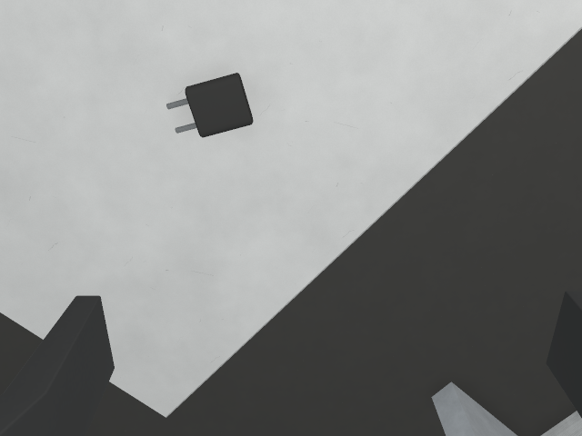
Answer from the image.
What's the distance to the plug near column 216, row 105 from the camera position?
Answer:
Approximately 0.385 meters.
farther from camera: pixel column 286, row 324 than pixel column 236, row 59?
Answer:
Yes.
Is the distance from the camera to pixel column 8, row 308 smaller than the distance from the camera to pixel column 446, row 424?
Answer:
Yes.
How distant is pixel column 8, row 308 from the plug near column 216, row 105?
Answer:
The distance is about 0.271 meters.
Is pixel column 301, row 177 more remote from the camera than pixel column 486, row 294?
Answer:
No.
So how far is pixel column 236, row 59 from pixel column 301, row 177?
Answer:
Close to 0.105 meters.
